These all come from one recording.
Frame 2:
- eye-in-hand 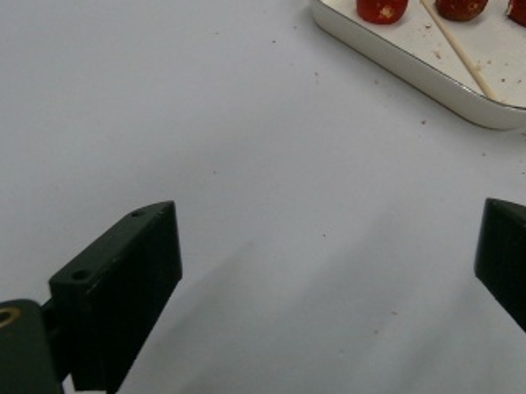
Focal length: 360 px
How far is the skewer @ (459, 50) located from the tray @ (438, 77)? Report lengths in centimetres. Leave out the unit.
5.1
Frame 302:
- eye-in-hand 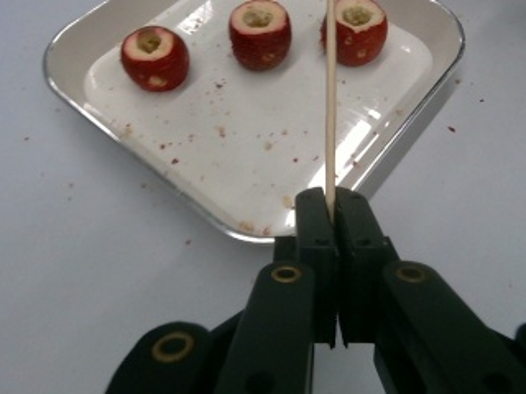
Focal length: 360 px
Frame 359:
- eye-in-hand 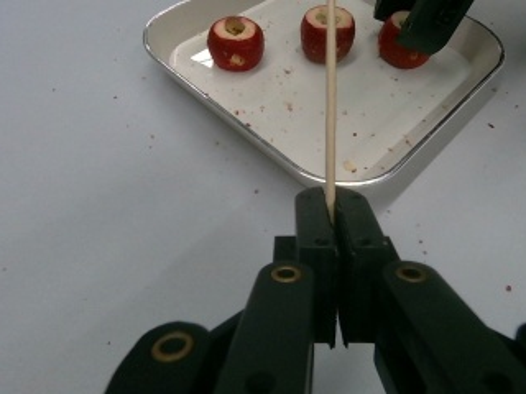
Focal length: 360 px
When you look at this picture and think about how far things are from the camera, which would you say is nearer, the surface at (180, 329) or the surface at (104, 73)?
surface at (180, 329)
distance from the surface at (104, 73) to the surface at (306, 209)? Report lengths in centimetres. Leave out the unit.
15.9
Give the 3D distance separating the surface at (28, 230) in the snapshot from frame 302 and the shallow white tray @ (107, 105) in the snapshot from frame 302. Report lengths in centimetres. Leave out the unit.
6.3
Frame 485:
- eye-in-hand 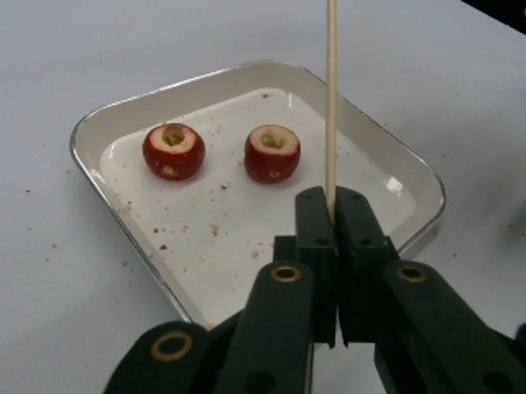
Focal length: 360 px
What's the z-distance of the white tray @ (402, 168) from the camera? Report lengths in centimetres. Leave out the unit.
20.3
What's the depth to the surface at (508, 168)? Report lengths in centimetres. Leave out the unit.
23.2
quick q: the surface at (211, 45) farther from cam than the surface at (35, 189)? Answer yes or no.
yes
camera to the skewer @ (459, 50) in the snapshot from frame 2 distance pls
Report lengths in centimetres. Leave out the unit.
18.6
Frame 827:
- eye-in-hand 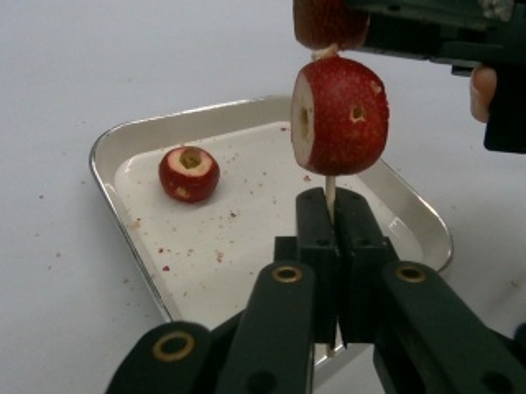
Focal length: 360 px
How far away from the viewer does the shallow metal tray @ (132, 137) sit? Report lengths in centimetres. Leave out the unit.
19.5
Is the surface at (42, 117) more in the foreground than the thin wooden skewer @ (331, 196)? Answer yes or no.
no
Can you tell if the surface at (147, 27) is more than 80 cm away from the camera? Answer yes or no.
no
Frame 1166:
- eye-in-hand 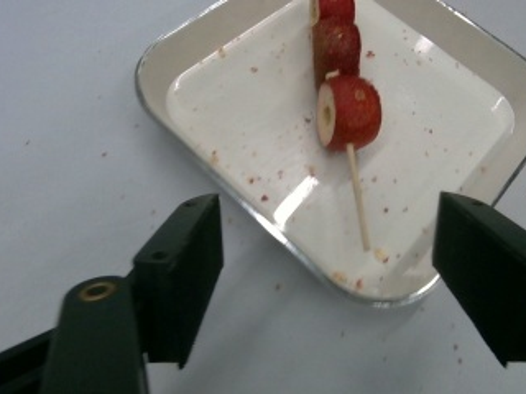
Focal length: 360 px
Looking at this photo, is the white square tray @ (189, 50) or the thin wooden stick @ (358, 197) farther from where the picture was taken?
white square tray
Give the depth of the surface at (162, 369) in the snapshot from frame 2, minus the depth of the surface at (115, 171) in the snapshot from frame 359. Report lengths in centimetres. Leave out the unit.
-5.4
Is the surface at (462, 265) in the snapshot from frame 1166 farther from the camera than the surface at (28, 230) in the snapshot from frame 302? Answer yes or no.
no
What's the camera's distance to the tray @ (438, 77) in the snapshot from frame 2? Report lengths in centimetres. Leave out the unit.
15.4
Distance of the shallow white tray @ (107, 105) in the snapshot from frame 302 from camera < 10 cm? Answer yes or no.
no
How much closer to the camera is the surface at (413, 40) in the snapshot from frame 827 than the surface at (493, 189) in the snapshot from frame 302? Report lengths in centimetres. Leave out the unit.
3.1
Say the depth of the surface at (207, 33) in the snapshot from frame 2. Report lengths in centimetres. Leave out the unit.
20.0
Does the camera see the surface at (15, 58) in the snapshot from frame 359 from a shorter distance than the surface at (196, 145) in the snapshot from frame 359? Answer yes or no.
no
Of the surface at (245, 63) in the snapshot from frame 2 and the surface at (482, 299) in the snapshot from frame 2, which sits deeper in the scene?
surface at (245, 63) in the snapshot from frame 2
